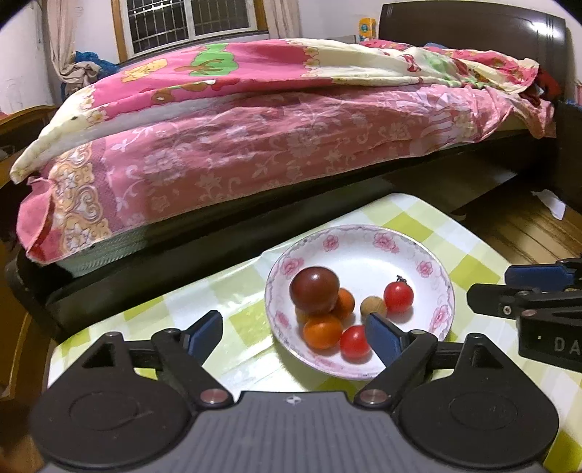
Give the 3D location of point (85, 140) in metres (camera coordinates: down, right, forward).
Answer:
(-0.131, -0.243, 0.227)

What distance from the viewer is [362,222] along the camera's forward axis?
0.348 metres

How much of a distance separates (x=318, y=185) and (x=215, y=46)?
0.275 metres

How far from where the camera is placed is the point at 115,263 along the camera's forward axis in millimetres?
269

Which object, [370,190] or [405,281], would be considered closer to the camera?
[405,281]

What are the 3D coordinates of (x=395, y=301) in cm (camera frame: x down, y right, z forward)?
(4.5, 9.5, 23.3)

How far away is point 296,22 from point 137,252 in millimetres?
2905

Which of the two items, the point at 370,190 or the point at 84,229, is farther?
the point at 370,190

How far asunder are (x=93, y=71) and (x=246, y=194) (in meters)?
2.353

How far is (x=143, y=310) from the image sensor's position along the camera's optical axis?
269 millimetres

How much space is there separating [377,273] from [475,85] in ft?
2.160

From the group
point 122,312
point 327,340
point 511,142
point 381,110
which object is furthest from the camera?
point 511,142

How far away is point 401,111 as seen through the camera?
13.32 inches

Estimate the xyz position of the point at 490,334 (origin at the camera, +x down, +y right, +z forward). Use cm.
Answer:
(8.4, 20.0, 21.1)

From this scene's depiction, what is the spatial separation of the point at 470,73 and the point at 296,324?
0.884 metres

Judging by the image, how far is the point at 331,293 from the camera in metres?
0.213

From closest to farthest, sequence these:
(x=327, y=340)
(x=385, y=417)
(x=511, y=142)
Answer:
(x=385, y=417) → (x=327, y=340) → (x=511, y=142)

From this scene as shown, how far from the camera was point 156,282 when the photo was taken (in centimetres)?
28.7

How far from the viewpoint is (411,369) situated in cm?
7.0

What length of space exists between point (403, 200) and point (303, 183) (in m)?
0.158

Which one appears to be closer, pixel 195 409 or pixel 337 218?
pixel 195 409

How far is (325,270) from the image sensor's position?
219 millimetres

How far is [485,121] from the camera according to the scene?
423mm
